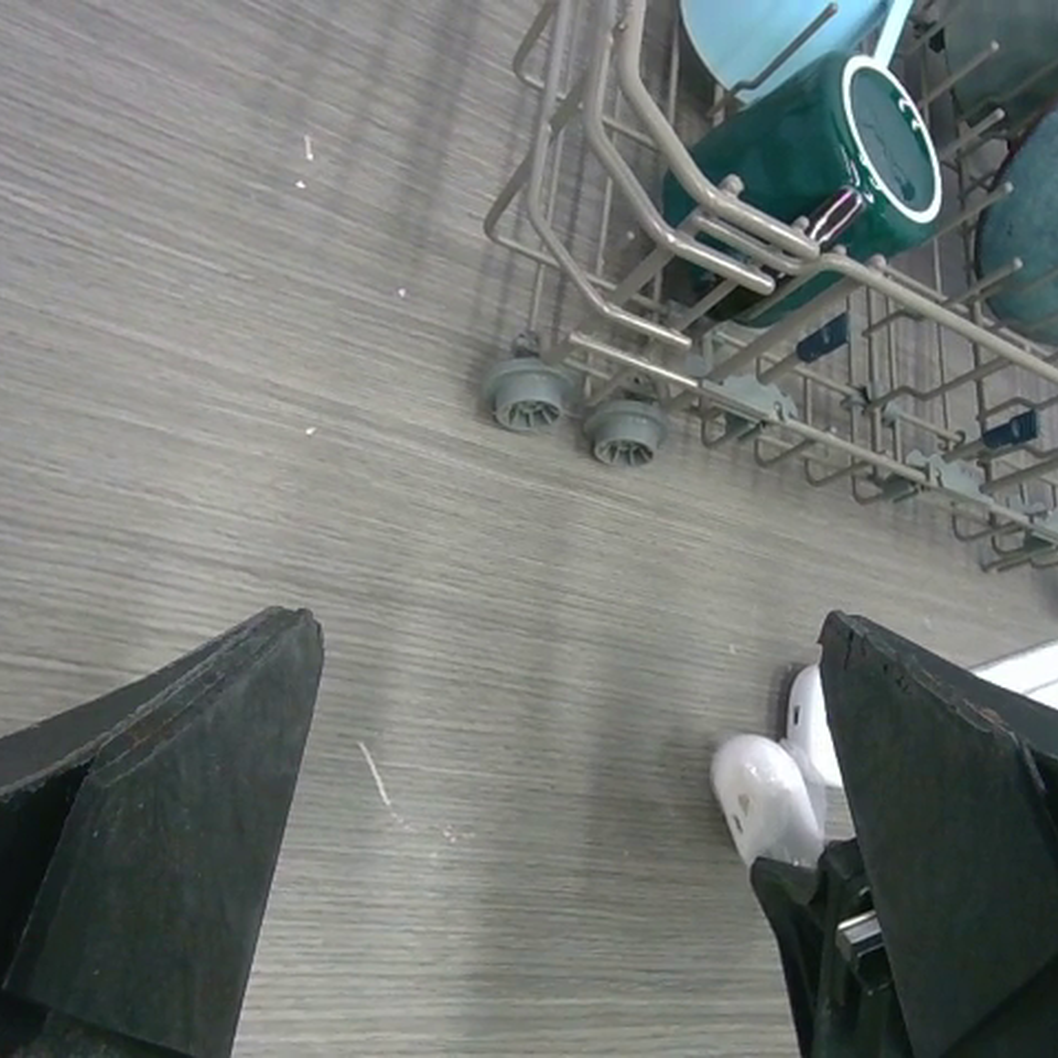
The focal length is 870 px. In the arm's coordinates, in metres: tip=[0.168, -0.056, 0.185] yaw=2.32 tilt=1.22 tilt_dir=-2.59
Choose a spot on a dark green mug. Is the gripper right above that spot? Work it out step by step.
Dark green mug: pixel (834, 148)
Spot straight below the gripper: (321, 716)
Offset right in the picture ≈ 0.136 m
Offset up in the picture ≈ 0.197 m
Picture right, in the arm's axes = (cos(yaw), sin(yaw)) = (cos(2.32), sin(2.32)) = (-0.681, 0.732)
Picture up, in the arm's axes = (-sin(yaw), cos(yaw)) = (-0.732, -0.681)
Move = offset right × picture right + offset up × picture up = 0.136 × (-0.681, 0.732) + 0.197 × (-0.732, -0.681) = (-0.237, -0.035) m
New position = tip + move = (0.168, -0.056) + (-0.237, -0.035) = (-0.069, -0.091) m
Length of the move = √((-0.237)² + (-0.035)²) = 0.240 m
Lined up (within 0.02 m)? 0.240 ≥ 0.02, so no
